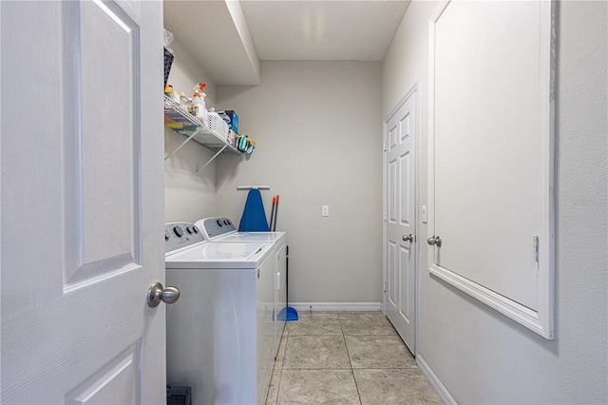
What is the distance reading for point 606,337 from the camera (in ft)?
2.27

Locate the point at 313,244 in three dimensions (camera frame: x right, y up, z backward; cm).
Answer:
(9, -43, -291)

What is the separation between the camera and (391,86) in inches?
99.7

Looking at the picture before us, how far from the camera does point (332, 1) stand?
2084 millimetres

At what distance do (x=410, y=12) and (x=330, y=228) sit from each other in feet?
6.26

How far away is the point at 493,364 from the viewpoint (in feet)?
3.72

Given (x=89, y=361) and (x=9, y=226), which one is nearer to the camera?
(x=9, y=226)

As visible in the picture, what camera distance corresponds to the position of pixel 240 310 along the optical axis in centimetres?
128

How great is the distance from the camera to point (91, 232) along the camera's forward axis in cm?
51

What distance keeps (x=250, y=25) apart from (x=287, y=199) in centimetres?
155

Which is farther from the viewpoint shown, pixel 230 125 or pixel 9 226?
pixel 230 125

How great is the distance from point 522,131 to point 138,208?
1192mm

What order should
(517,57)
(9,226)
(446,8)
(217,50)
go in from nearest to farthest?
(9,226) < (517,57) < (446,8) < (217,50)

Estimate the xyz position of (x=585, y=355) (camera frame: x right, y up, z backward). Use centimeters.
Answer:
(74, -40, -75)

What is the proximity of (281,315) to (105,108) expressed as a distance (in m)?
2.02

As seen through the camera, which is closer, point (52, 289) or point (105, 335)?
point (52, 289)

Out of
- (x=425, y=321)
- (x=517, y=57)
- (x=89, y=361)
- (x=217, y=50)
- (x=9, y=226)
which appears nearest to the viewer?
(x=9, y=226)

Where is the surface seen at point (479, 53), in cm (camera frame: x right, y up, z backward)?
(75, 63, -122)

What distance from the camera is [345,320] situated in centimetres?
266

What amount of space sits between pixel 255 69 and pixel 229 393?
2.46 m

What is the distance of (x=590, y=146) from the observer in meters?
0.74

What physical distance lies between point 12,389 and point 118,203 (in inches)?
12.7

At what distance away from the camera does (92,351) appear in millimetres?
511
